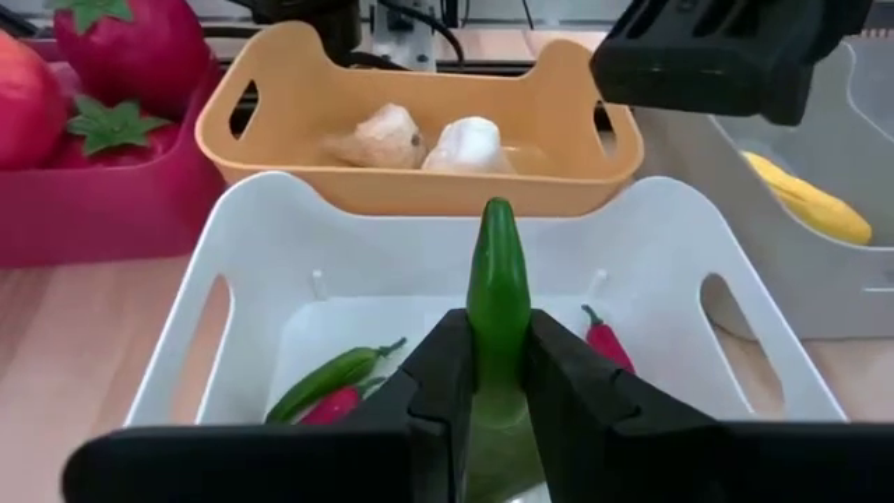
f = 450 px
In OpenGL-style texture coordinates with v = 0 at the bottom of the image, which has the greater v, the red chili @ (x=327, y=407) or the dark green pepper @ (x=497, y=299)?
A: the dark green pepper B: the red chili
A: the dark green pepper
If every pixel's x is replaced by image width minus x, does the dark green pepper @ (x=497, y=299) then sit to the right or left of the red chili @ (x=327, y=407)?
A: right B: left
B: left
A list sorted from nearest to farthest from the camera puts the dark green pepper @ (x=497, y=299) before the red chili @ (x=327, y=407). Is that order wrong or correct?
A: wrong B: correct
B: correct
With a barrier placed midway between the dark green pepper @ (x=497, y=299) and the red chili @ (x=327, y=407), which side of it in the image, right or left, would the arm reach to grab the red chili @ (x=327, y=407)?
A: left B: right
A: left
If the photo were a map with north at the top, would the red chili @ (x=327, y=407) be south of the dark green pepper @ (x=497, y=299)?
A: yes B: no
A: yes
